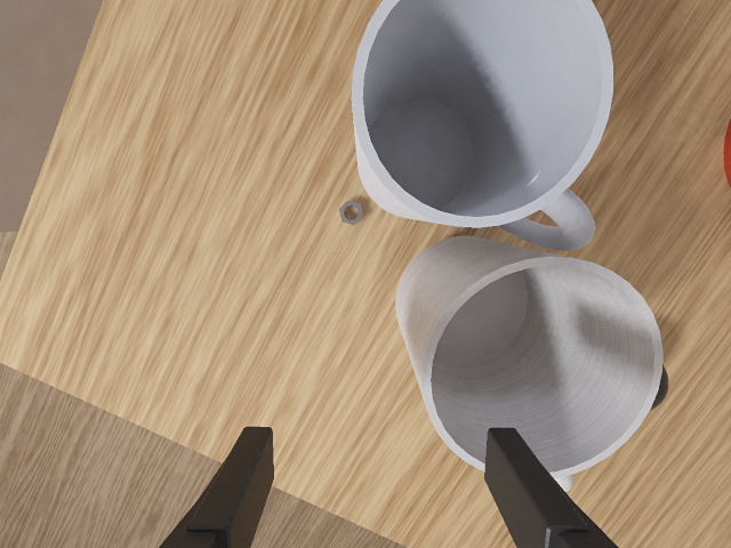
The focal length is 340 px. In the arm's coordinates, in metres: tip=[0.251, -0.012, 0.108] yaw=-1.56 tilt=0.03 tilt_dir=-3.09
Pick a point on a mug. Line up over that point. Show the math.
Mug: at (528, 351)
Where the gripper would land: (370, 331)
Error right in the image ≈ 0.089 m
Error up in the image ≈ -0.004 m
Image right, in the arm's axes = (cos(yaw), sin(yaw)) = (cos(-1.56), sin(-1.56)) = (0.011, -1.000)
Image up, in the arm's axes = (-sin(yaw), cos(yaw)) = (1.000, 0.011)
Move = error right * image right + error up * image up = 0.089 * (0.011, -1.000) + (-0.004) * (1.000, 0.011) = (-0.003, -0.089) m
New position = tip + move = (0.251, -0.012) + (-0.003, -0.089) = (0.248, -0.101) m
Length of the move = sqrt((-0.003)^2 + (-0.089)^2) = 0.089 m
Lined up to begin with (within 0.02 m)? 0.089 >= 0.02, so no
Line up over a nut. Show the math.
Nut: at (343, 212)
Where the gripper would land: (370, 331)
Error right in the image ≈ -0.017 m
Error up in the image ≈ 0.073 m
Image right, in the arm's axes = (cos(yaw), sin(yaw)) = (cos(-1.56), sin(-1.56)) = (0.011, -1.000)
Image up, in the arm's axes = (-sin(yaw), cos(yaw)) = (1.000, 0.011)
Move = error right * image right + error up * image up = -0.017 * (0.011, -1.000) + 0.073 * (1.000, 0.011) = (0.073, 0.018) m
New position = tip + move = (0.251, -0.012) + (0.073, 0.018) = (0.324, 0.006) m
Length of the move = sqrt(0.073^2 + 0.018^2) = 0.075 m
Lined up to begin with (within 0.02 m)? 0.075 >= 0.02, so no
